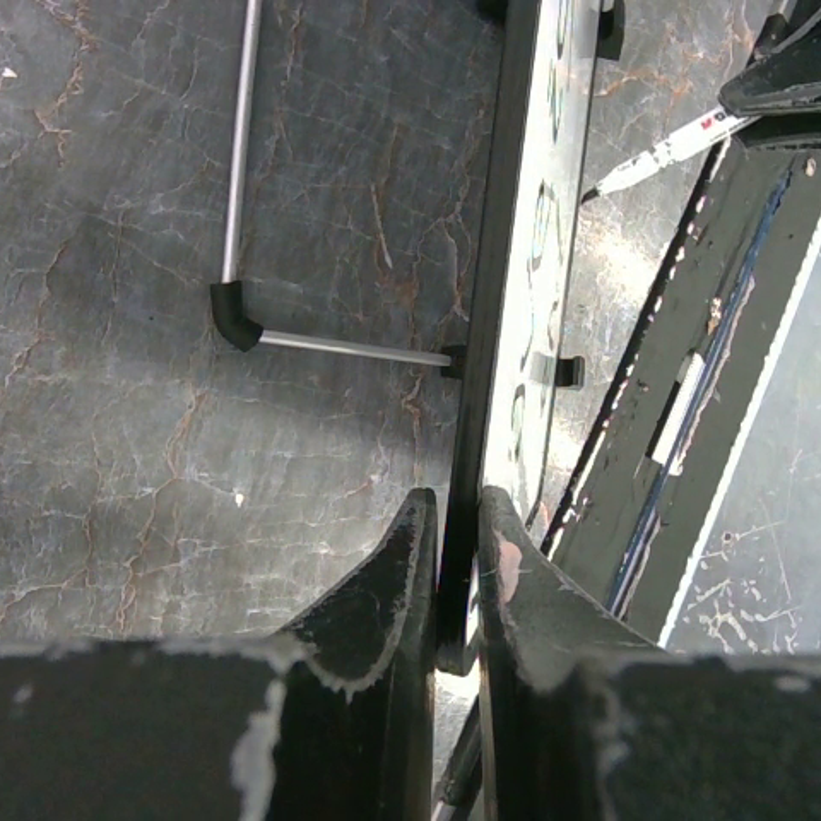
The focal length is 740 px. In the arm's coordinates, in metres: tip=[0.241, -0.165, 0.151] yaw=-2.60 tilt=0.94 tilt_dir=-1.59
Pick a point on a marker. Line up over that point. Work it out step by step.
Marker: at (714, 127)
Going straight down, the gripper lands at: (223, 422)
Gap right in the picture ≈ 0.135 m
Gap up in the picture ≈ 0.098 m
Picture right, in the arm's axes = (cos(yaw), sin(yaw)) = (cos(-2.60), sin(-2.60)) = (-0.857, -0.516)
Picture up, in the arm's axes = (-sin(yaw), cos(yaw)) = (0.516, -0.857)
Move = gap right × picture right + gap up × picture up = 0.135 × (-0.857, -0.516) + 0.098 × (0.516, -0.857) = (-0.065, -0.154) m
New position = tip + move = (0.241, -0.165) + (-0.065, -0.154) = (0.176, -0.319) m
Length of the move = √((-0.065)² + (-0.154)²) = 0.167 m
Lined up already (within 0.02 m)? 0.167 ≥ 0.02, so no
